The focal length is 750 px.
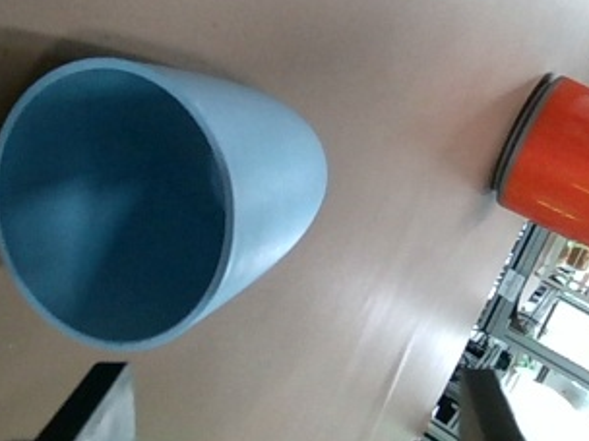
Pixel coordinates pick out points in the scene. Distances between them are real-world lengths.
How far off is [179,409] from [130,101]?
22.3cm

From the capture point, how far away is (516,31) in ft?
2.168

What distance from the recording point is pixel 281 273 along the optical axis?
17.84 inches

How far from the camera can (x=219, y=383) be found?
17.97 inches

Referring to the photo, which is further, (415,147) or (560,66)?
(560,66)

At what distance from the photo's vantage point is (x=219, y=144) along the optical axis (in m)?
0.203

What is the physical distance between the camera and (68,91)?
0.719ft

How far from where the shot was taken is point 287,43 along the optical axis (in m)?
0.327

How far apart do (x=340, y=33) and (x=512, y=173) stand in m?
0.547

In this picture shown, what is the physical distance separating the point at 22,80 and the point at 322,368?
1.527 feet

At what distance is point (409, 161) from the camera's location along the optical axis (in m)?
0.570

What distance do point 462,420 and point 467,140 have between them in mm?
573

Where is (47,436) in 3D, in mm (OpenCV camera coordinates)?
(-41, 36, 133)

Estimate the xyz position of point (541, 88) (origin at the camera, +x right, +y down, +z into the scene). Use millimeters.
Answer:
(295, -158, 867)

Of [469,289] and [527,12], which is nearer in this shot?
[527,12]

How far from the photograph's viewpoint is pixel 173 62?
0.872 feet

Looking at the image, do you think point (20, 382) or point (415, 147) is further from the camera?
point (415, 147)

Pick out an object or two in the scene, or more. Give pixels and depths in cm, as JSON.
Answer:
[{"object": "cup", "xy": [117, 202], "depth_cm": 26.9}]
